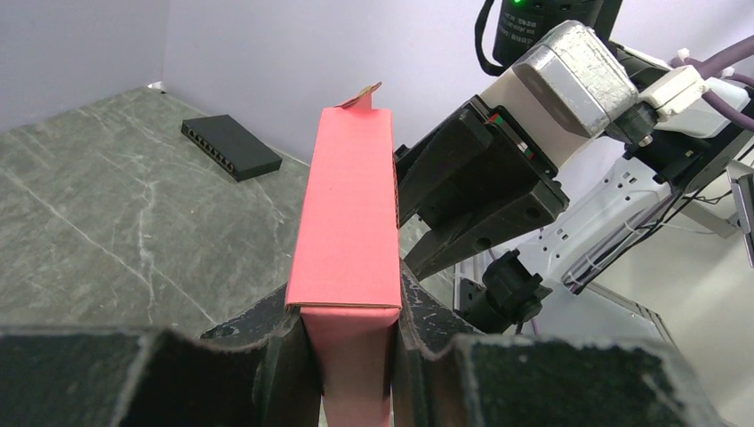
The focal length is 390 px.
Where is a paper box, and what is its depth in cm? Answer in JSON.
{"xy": [344, 284], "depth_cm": 8.4}
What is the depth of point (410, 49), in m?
0.695
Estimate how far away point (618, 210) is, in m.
0.471
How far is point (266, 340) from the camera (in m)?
0.067
